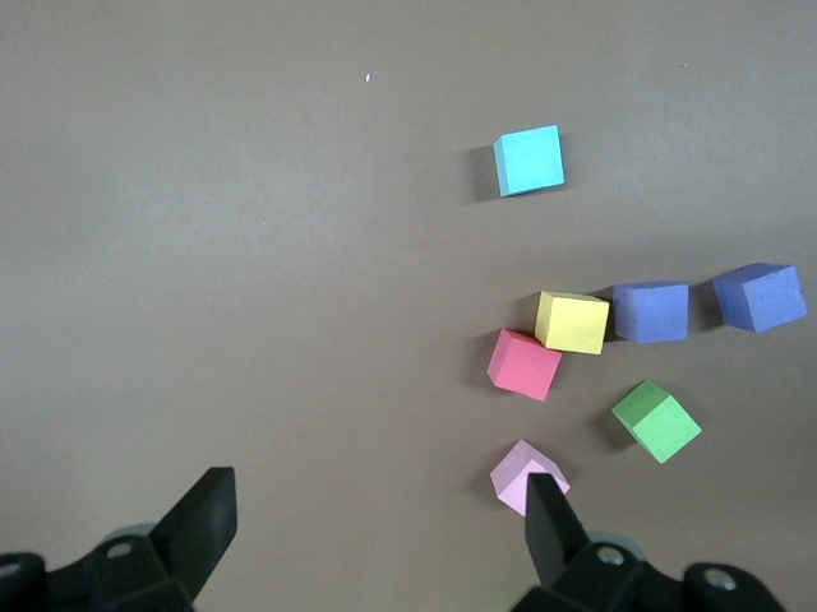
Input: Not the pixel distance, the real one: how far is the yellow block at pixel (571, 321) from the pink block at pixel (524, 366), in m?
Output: It comes to 0.072 metres.
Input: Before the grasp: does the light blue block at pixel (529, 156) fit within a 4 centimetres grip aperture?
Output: no
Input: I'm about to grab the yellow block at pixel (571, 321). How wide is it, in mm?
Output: My estimate is 74 millimetres.
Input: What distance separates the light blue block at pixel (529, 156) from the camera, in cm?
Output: 52.1 centimetres.
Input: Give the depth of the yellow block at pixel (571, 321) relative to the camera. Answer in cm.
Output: Close to 55.2 centimetres.
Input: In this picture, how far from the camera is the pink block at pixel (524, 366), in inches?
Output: 22.0 inches from the camera.
